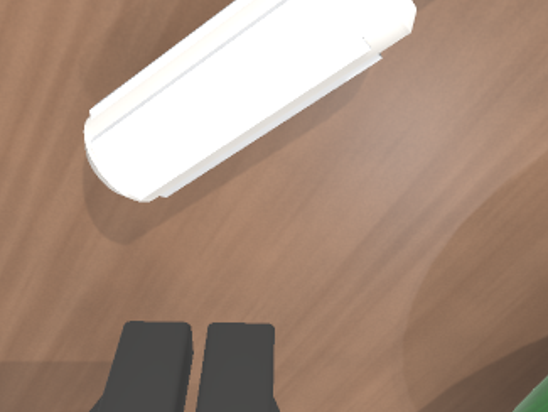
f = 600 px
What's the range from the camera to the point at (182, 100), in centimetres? 11.0 cm
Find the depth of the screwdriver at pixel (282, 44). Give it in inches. 4.1 in
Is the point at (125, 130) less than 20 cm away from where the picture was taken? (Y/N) Y
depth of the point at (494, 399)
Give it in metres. 0.195 m
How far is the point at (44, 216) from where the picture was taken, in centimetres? 15.5 cm
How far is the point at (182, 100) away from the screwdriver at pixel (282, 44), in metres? 0.021 m
